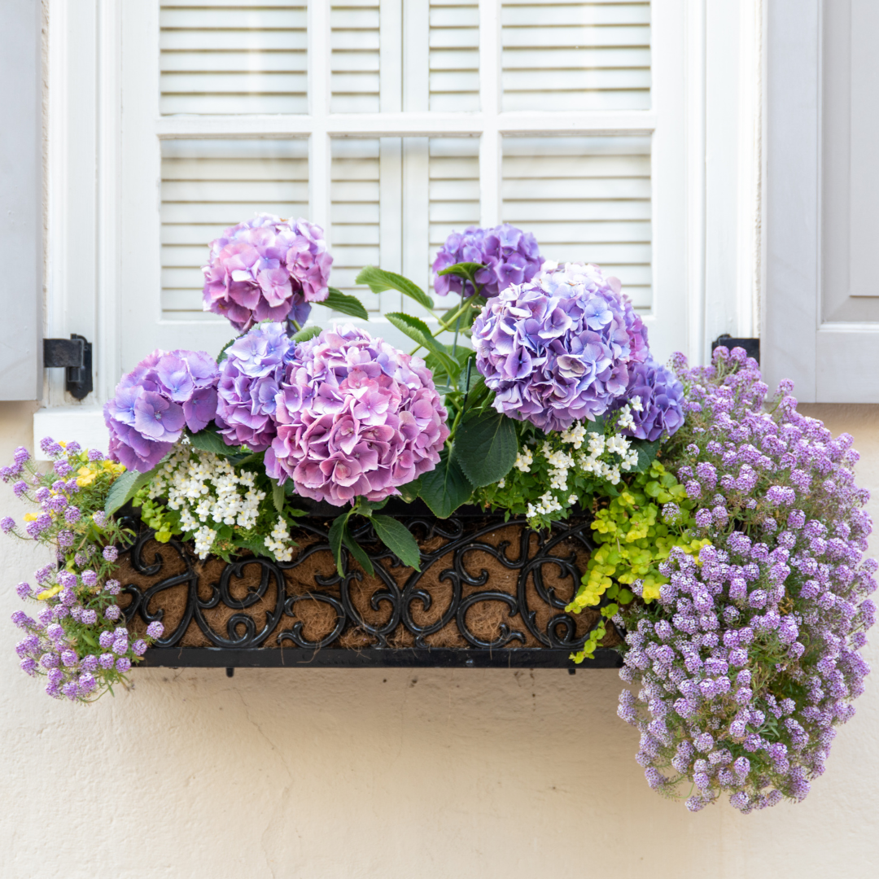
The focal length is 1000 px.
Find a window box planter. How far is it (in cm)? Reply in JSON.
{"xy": [381, 611], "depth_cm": 119.1}
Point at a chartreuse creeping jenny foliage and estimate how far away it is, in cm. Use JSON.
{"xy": [634, 547], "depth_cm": 116.1}
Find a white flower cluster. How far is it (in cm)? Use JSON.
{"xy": [211, 497], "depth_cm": 113.5}
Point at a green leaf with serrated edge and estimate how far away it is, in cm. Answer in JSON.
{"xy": [393, 284], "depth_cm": 122.4}
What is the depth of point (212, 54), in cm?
145.0
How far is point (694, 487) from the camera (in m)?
1.138
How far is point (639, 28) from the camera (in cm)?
144.1
